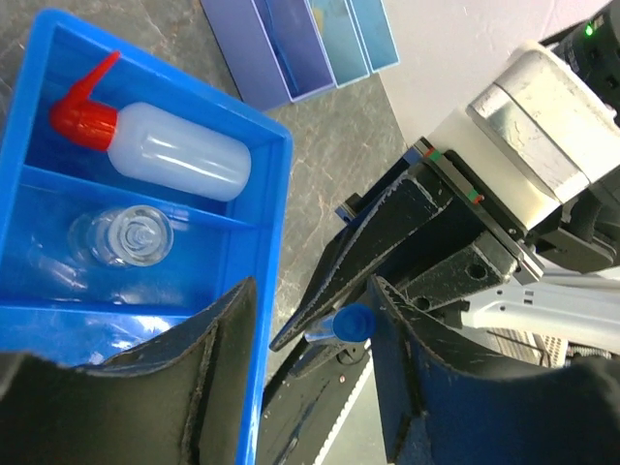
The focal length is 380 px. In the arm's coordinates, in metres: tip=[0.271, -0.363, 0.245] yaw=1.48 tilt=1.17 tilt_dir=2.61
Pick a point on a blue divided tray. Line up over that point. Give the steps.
Blue divided tray: at (48, 174)
Spot straight below the gripper: (116, 279)
Offset right in the picture ≈ -0.061 m
Offset up in the picture ≈ 0.065 m
Picture right, in the arm's axes = (cos(yaw), sin(yaw)) = (cos(1.48), sin(1.48)) = (0.091, 0.996)
Picture up, in the arm's axes = (-sin(yaw), cos(yaw)) = (-0.996, 0.091)
Move = offset right * picture right + offset up * picture up = -0.061 * (0.091, 0.996) + 0.065 * (-0.996, 0.091) = (-0.070, -0.055) m
New position = tip + move = (0.271, -0.363) + (-0.070, -0.055) = (0.201, -0.418) m
Length of the move = sqrt((-0.070)^2 + (-0.055)^2) = 0.089 m
Lined up before moving (within 0.02 m)? 0.089 >= 0.02, so no
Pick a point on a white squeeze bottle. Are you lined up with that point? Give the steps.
White squeeze bottle: at (153, 145)
Spot straight below the gripper: (116, 279)
Offset right in the picture ≈ 0.004 m
Offset up in the picture ≈ 0.100 m
Picture right, in the arm's axes = (cos(yaw), sin(yaw)) = (cos(1.48), sin(1.48)) = (0.091, 0.996)
Picture up, in the arm's axes = (-sin(yaw), cos(yaw)) = (-0.996, 0.091)
Move = offset right * picture right + offset up * picture up = 0.004 * (0.091, 0.996) + 0.100 * (-0.996, 0.091) = (-0.099, 0.013) m
New position = tip + move = (0.271, -0.363) + (-0.099, 0.013) = (0.172, -0.350) m
Length of the move = sqrt((-0.099)^2 + 0.013^2) = 0.100 m
Lined up (within 0.02 m)? 0.100 >= 0.02, so no
